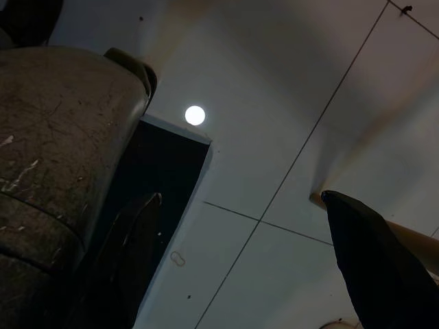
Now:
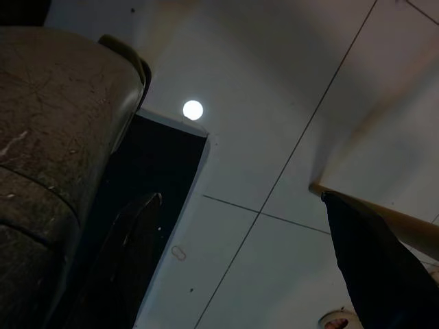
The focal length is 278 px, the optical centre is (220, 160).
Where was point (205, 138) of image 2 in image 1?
[208, 145]
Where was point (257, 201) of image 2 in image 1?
[258, 210]
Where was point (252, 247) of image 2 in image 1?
[251, 255]
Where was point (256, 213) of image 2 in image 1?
[257, 221]
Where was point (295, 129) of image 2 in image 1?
[297, 139]
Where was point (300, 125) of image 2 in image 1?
[302, 135]
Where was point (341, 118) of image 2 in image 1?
[344, 129]
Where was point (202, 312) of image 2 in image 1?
[199, 319]
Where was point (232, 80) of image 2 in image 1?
[236, 89]
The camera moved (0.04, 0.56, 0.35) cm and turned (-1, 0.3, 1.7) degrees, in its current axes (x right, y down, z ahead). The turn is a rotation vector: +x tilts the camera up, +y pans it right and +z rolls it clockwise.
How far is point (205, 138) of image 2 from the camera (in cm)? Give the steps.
In image 1: (208, 145)
Lens distortion: small
Without the rotation = (208, 145) rotated by (1, -0.3, -1.7) degrees = (206, 141)
Shift in y = 141 - 138 = 3 px, too small to triangulate
Depth ≈ 56.1 cm
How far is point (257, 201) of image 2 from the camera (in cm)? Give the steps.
In image 1: (258, 210)
Lens distortion: small
Without the rotation = (258, 210) rotated by (1, -0.3, -1.7) degrees = (258, 204)
Shift in y = 204 - 201 = 3 px, too small to triangulate
Depth ≈ 63.2 cm
